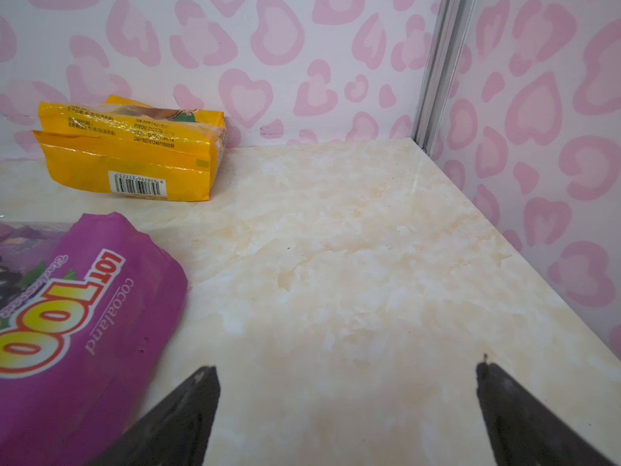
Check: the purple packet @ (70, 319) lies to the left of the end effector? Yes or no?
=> Yes
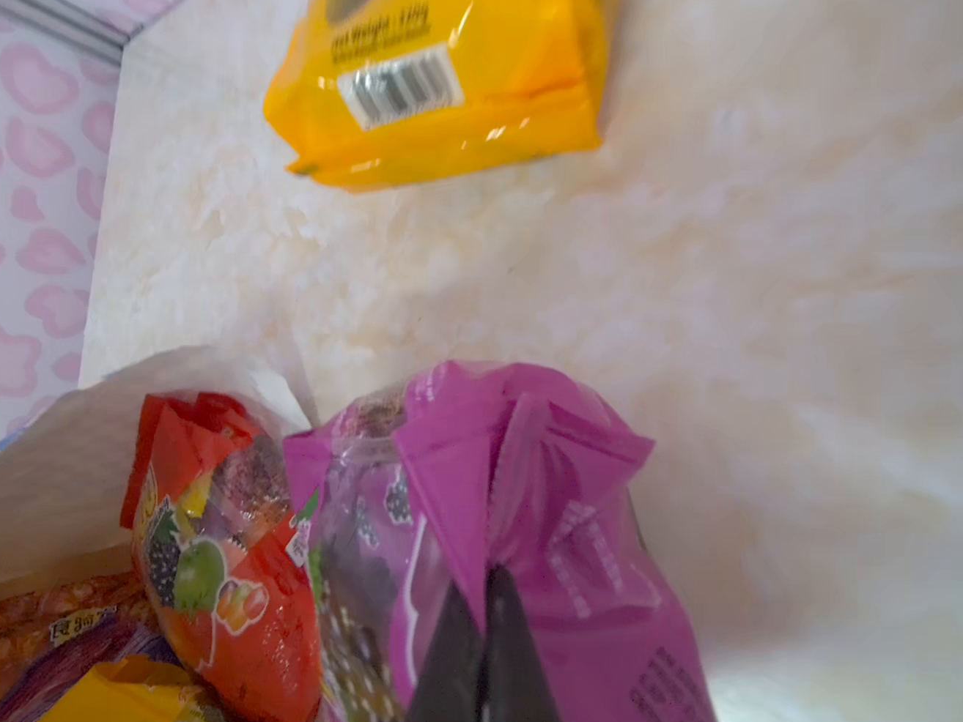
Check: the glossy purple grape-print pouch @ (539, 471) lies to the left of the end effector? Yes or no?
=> No
